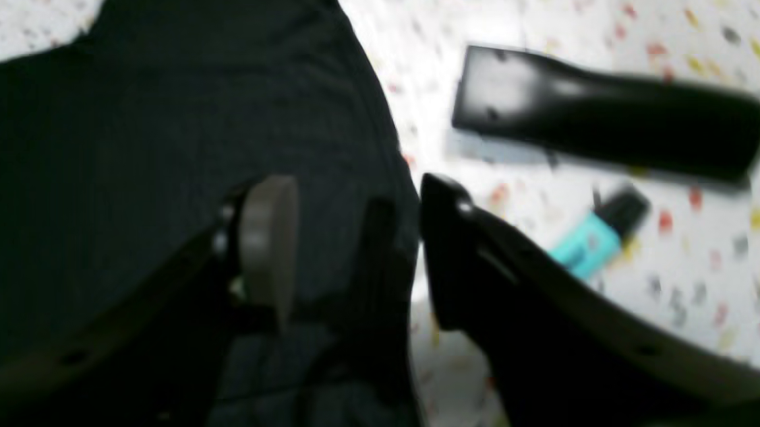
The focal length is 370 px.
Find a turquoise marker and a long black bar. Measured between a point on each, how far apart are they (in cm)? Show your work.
Turquoise marker: at (595, 234), depth ~ 22.0 cm
Long black bar: at (602, 126), depth ~ 22.4 cm
Gap across the image ~ 6.5 cm
Depth gap = 22.4 - 22.0 = 0.4 cm
Straight-line distance = sqrt(gap across the image**2 + depth gap**2) = sqrt(6.5**2 + 0.4**2) = 6.5 cm
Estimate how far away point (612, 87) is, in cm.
22.0
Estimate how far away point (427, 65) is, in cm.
26.7
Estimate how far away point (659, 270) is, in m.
0.226
